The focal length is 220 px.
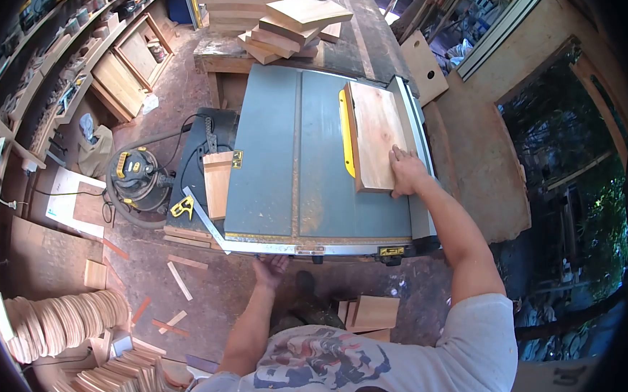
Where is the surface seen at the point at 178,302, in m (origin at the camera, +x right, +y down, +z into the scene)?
(-0.816, 0.657, 1.047)

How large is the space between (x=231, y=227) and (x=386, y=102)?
0.62 meters

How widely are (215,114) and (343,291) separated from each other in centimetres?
122.8

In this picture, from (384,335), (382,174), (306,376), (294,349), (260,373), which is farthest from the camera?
(384,335)

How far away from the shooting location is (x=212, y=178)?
741mm

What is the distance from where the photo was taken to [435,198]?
42.1 cm

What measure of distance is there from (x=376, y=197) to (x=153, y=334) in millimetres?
1536

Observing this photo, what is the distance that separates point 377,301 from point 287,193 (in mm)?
862

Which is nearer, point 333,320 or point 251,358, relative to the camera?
point 251,358

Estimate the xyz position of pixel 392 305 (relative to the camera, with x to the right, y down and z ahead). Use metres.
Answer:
(0.433, 0.600, 1.059)

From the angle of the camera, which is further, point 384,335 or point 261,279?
point 384,335

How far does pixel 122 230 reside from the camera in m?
1.02

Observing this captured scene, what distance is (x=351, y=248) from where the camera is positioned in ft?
1.81

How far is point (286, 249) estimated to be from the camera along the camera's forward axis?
509 mm

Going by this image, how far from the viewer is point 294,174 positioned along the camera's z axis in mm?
565

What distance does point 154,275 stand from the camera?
3.423 feet

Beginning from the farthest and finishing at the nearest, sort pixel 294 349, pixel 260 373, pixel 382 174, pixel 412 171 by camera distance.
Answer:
pixel 382 174, pixel 412 171, pixel 294 349, pixel 260 373

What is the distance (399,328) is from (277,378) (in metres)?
1.57

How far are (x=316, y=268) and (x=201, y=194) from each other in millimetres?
839

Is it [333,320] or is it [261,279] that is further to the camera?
[333,320]

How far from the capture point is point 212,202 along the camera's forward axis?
0.71 meters

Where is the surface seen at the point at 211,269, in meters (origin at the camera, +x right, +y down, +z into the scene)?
(-0.613, 0.448, 1.184)

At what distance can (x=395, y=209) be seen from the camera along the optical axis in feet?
1.96
